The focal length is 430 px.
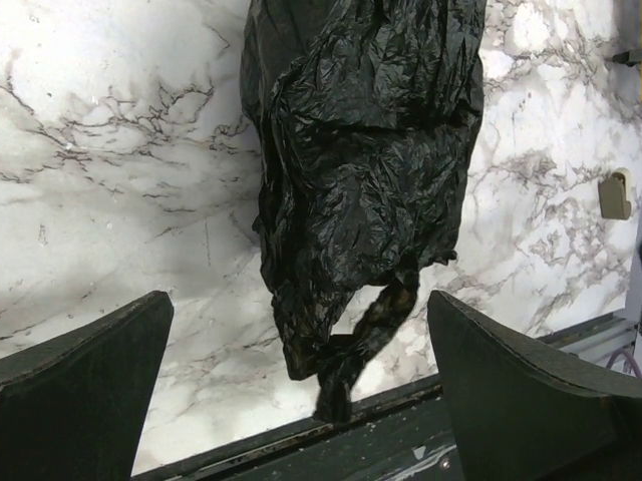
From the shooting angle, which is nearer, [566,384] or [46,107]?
[566,384]

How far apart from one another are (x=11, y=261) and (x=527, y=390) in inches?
8.60

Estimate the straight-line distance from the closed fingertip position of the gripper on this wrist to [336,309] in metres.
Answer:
0.060

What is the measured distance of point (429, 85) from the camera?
0.270 metres

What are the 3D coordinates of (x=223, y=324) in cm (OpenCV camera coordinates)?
(-6.1, 5.2, 27.0)

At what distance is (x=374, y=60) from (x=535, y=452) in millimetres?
207

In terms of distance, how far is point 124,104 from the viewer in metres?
0.218

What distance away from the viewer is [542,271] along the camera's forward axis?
0.511 m

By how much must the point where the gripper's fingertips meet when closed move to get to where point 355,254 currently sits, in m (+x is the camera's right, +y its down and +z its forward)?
(0.024, -0.014, 0.052)

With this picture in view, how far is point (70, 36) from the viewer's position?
0.200m

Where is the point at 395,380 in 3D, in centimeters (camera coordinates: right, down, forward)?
(6.6, 12.3, 38.0)

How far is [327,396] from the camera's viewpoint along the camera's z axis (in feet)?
0.716

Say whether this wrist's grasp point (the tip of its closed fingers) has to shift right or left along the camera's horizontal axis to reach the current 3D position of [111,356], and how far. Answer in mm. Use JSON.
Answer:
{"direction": "left", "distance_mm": 43}

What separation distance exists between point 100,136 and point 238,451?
0.216 m

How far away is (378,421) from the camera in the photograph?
37.6cm

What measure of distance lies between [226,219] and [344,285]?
0.320 feet

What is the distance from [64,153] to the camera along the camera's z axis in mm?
206

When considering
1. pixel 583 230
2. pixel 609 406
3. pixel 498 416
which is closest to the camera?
pixel 609 406

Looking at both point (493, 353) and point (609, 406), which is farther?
point (493, 353)

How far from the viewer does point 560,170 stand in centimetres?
50.1

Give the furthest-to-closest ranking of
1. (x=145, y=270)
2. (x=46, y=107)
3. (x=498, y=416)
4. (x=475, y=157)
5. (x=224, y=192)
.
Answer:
(x=475, y=157)
(x=224, y=192)
(x=145, y=270)
(x=46, y=107)
(x=498, y=416)

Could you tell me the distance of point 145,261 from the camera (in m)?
0.236

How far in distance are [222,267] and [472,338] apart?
186 mm

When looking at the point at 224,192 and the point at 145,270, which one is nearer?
the point at 145,270

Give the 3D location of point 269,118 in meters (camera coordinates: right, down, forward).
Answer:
(-0.021, -0.050, 0.179)

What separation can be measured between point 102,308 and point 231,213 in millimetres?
87

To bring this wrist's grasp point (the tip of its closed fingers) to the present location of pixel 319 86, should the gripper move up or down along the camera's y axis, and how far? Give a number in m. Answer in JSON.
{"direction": "up", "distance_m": 0.092}
